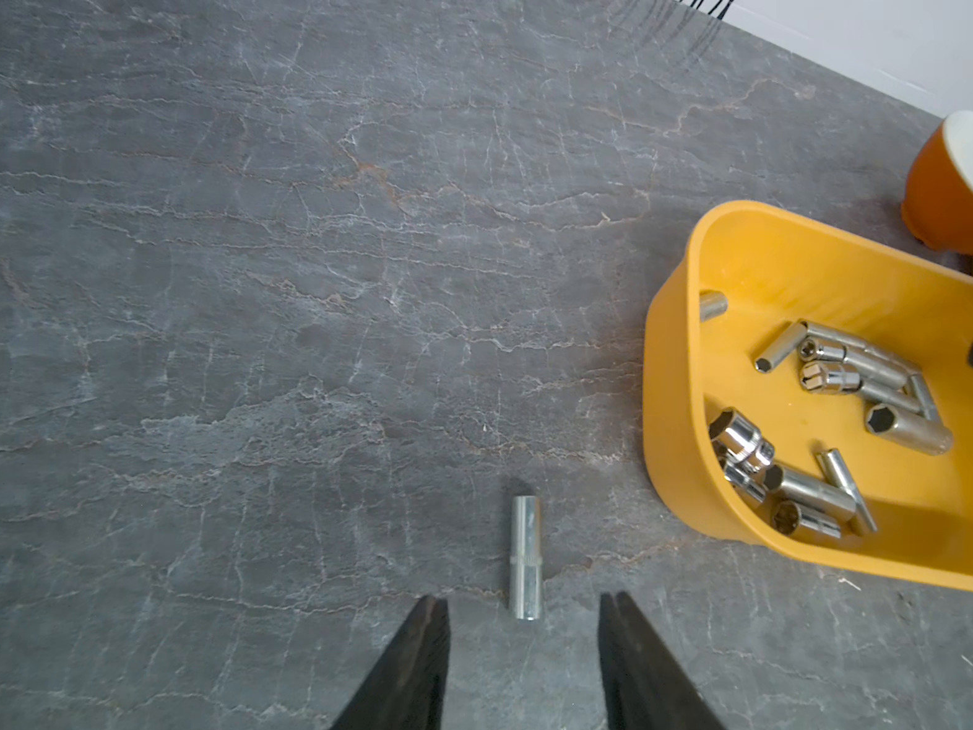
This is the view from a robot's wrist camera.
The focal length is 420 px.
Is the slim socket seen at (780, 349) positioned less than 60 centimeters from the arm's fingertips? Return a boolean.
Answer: True
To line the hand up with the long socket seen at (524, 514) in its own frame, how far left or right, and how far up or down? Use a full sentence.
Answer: To center the long socket seen at (524, 514) on the tool axis, the gripper moves 0.1 centimeters to the right and 5.1 centimeters down.
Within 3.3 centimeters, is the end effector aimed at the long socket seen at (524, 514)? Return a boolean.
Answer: False
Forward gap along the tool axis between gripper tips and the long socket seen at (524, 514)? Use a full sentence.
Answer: Moving straight along its axis, the tool tip reaches the level of the long socket seen at (524, 514) after 8.0 centimeters.
